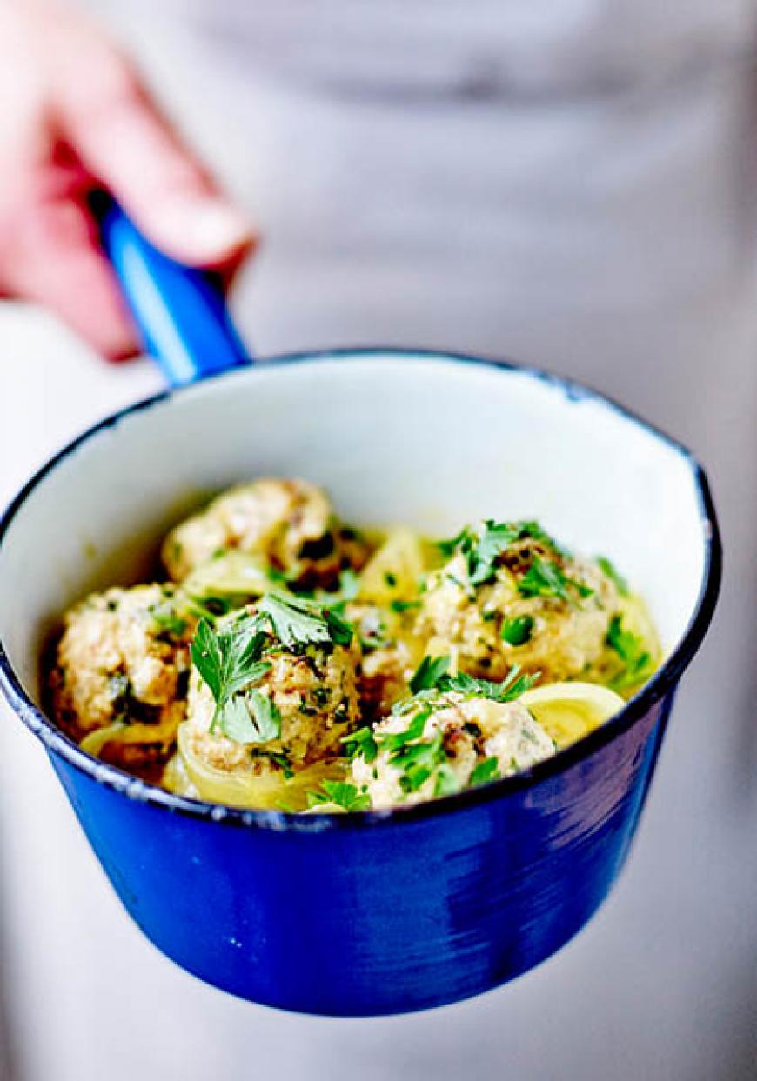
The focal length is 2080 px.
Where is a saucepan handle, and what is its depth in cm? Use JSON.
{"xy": [170, 303], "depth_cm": 53.4}
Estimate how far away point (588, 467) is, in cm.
49.9
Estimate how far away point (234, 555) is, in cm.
48.8
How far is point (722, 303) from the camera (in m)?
0.70
